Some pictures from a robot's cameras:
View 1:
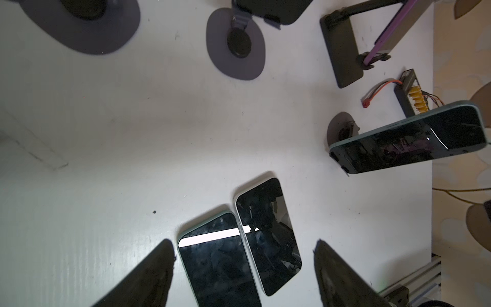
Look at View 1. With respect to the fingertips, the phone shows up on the right side of the frame.
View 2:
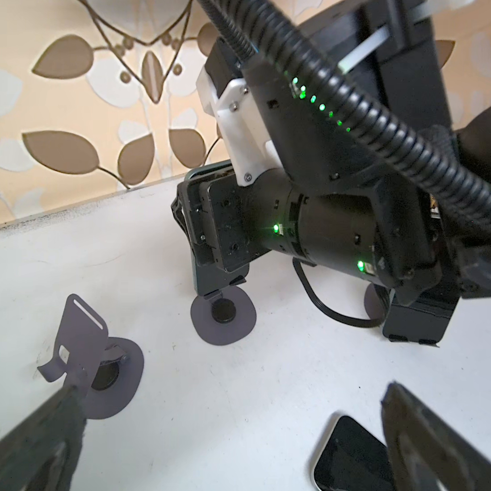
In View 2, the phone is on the right.
